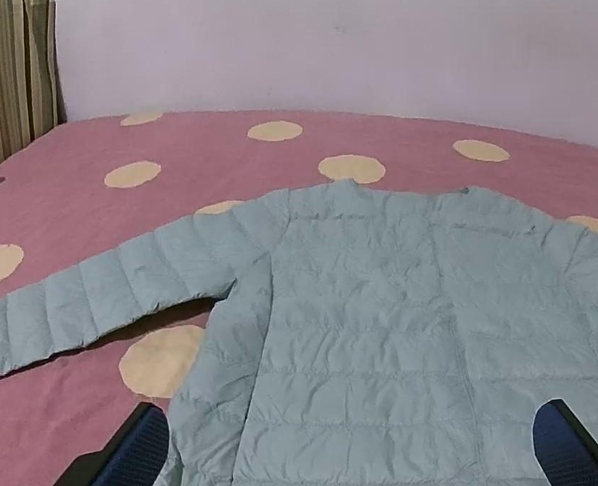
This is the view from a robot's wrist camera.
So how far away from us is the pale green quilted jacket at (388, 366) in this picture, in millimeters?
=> 363 mm.
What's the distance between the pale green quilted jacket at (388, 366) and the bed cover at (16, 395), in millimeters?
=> 361 mm.
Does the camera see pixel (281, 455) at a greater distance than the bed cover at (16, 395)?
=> No.
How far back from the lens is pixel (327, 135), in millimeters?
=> 863 mm.
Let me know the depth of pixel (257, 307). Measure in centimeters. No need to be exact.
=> 42 cm.
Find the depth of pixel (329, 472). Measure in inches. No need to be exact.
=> 11 in.
